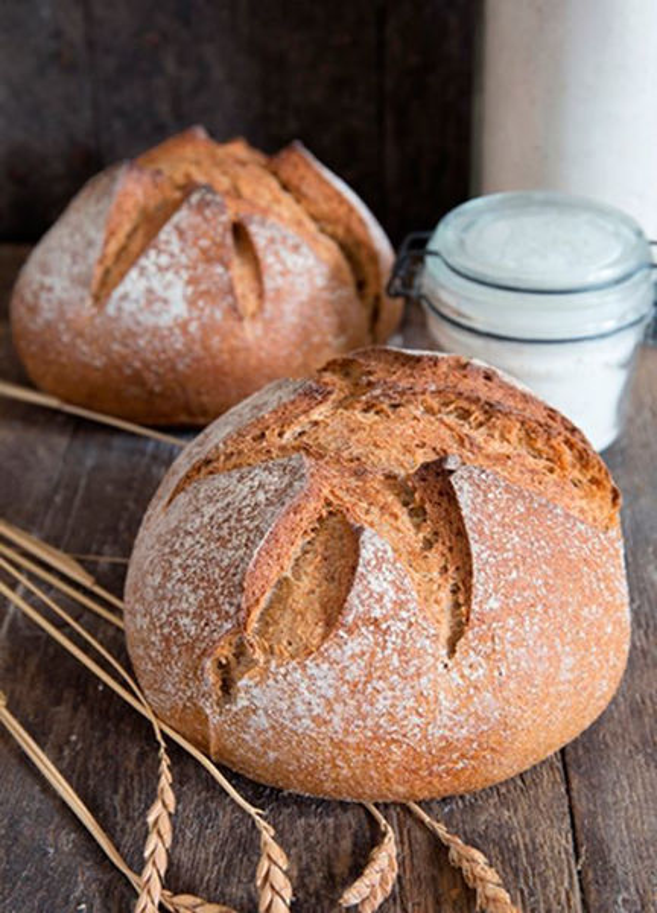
### check: width of the round bread loaf at x=380, y=582 < 13 centimeters?
no

### The wheat ear at x=470, y=866 width (cm)?
1.1 centimeters

### So how far away from us is the round bread loaf at x=380, y=582 in this picture (cm)?
71.2 centimeters

### Which object, the wheat ear at x=470, y=866 or the glass jar lid at x=540, y=242, has more distance to the camera?
the glass jar lid

